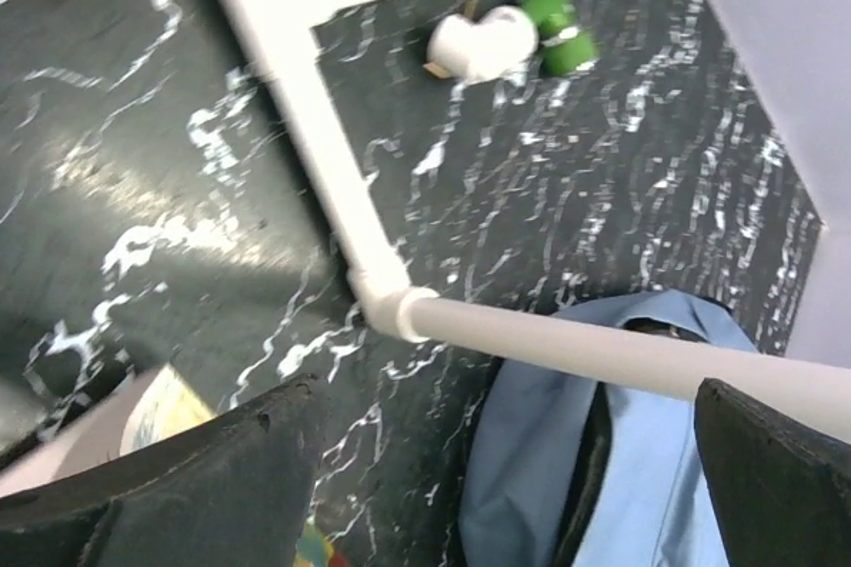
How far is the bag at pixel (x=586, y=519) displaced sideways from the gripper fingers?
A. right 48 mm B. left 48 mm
A.

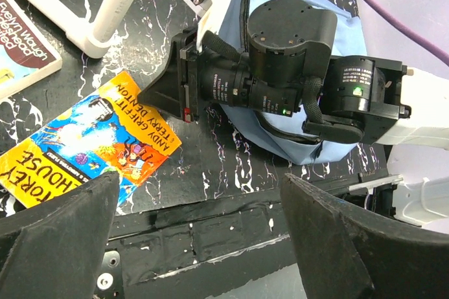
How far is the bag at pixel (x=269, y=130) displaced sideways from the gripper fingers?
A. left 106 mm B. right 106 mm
B.

